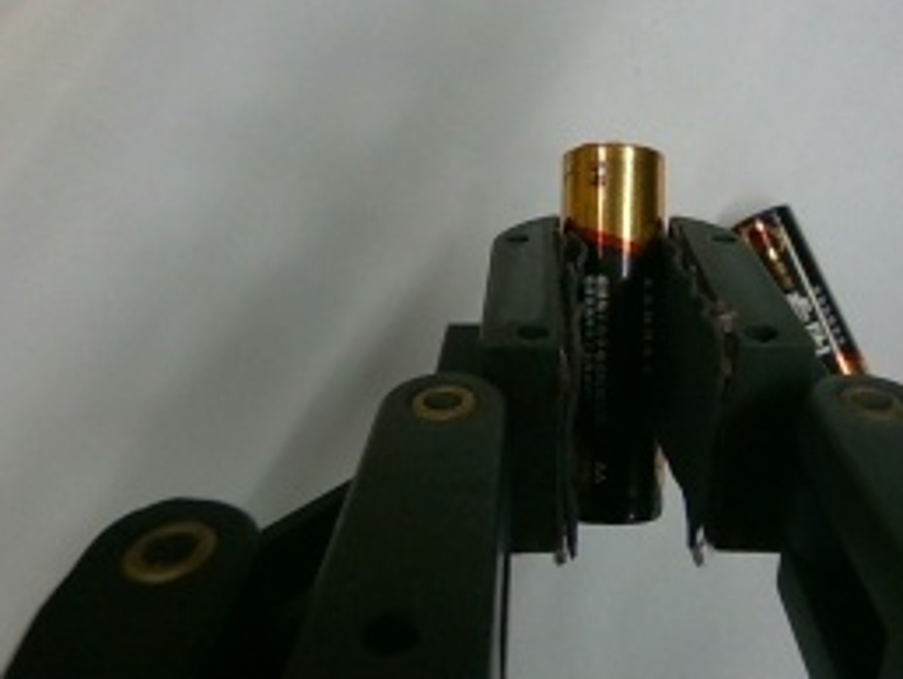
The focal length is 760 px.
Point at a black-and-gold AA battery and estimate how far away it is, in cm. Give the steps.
Position in the image: (610, 169)
Opposite edges: (614, 145), (614, 523)
Apparent size = 523 - 145 = 378 px
Actual size ≈ 4.4 cm
Depth = focal length × actual size / apparent size = 760 × 4.4 / 378 = 8.8 cm
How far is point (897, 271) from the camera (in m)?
0.170
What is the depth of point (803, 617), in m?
0.069
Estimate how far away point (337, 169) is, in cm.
17.2
